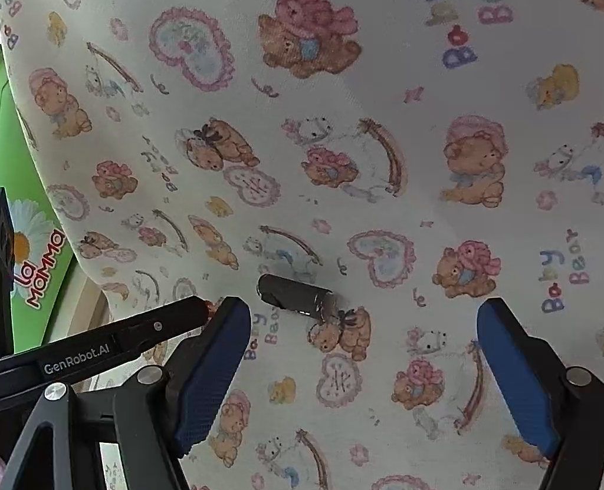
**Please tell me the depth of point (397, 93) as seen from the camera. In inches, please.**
4.1

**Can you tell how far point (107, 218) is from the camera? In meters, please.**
0.228

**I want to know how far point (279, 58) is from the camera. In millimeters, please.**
103

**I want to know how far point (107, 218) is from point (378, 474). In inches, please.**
8.8

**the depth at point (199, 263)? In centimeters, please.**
25.8

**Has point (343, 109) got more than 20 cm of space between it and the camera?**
no

